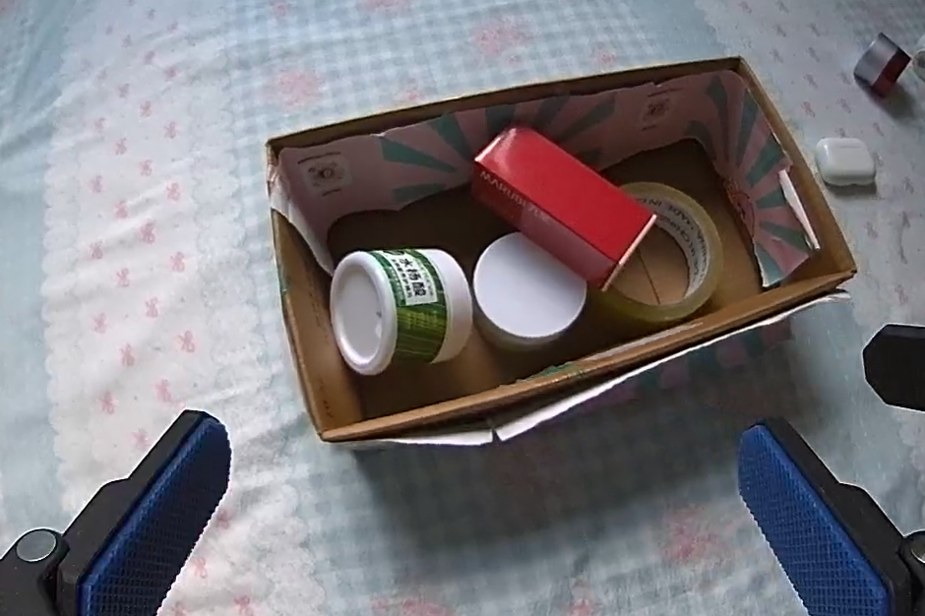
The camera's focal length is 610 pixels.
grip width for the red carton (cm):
5.5
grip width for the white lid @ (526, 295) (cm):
6.7
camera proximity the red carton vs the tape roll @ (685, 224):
red carton
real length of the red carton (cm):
10.5
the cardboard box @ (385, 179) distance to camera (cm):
38.2
